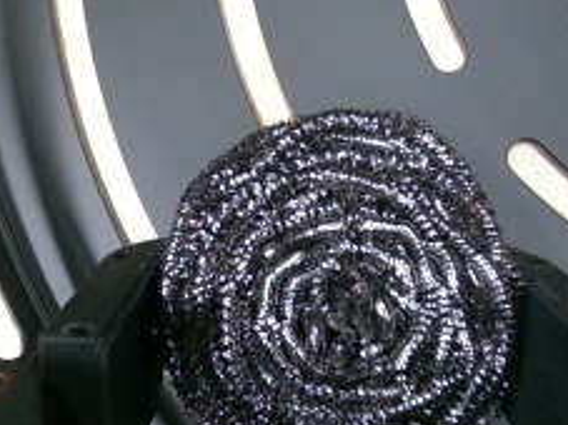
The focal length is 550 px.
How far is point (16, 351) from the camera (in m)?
0.132
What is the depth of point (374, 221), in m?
0.068
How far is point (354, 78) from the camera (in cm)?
12.3
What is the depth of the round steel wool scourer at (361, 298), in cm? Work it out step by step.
Real span ≈ 4.6 cm
Opposite edges: (166, 298), (516, 298)
Span in pixels = 516 - 166 = 350 px
Depth = focal length × real span / span in pixels = 550 × 4.6 / 350 = 7.2 cm
